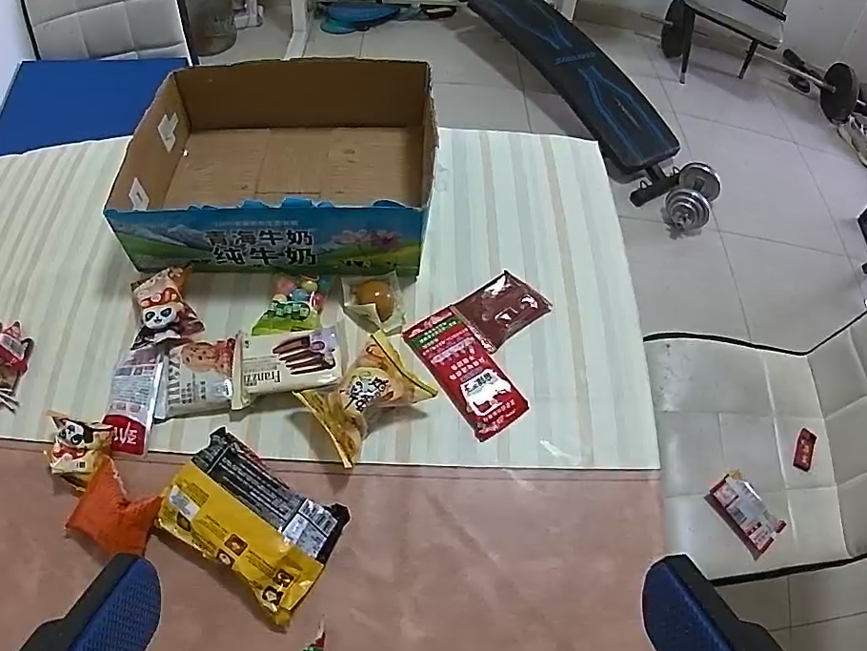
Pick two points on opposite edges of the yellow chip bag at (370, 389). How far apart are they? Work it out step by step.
Real span ≈ 9.7 cm
Edge pixels: (324, 429), (402, 363)
Span in pixels = sqrt((402 - 324)^2 + (429 - 363)^2) = 102 px
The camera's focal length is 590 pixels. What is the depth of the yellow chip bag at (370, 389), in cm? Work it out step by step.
Depth = focal length * real span / span in pixels = 590 * 9.7 / 102 = 56.1 cm
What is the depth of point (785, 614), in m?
1.130
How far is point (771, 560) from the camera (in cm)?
80.6
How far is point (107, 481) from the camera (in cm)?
50.7
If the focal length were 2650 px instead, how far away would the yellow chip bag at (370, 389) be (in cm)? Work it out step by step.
Depth = focal length * real span / span in pixels = 2650 * 9.7 / 102 = 252.0 cm
